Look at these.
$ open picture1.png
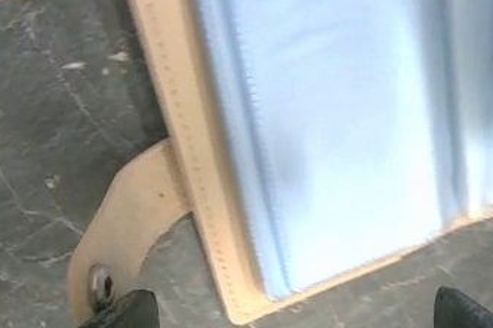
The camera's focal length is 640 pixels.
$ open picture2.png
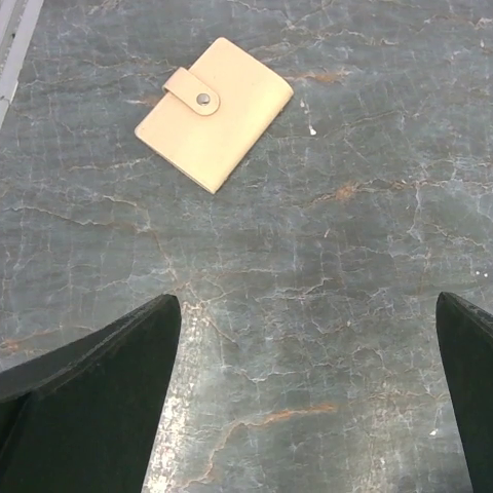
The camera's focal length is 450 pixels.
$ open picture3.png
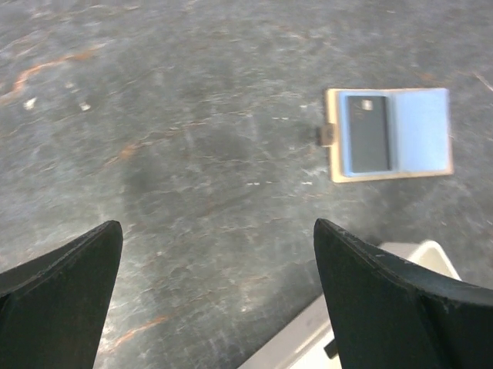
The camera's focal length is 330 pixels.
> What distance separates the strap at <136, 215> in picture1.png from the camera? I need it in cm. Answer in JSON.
{"answer_cm": 16.6}
